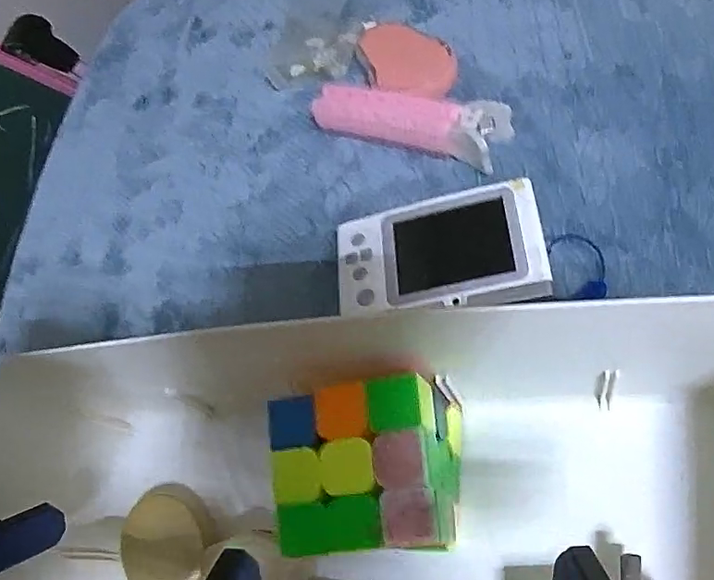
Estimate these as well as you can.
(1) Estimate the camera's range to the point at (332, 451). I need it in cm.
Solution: 17.7 centimetres.
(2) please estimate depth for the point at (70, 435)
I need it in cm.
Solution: Estimated at 24.2 centimetres.
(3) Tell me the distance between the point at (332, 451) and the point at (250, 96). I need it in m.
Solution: About 0.252 metres.
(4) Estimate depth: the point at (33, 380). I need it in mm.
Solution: 216 millimetres or so.
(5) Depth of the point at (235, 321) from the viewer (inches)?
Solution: The point at (235, 321) sits about 11.0 inches away.
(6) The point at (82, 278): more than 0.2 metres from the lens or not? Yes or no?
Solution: yes
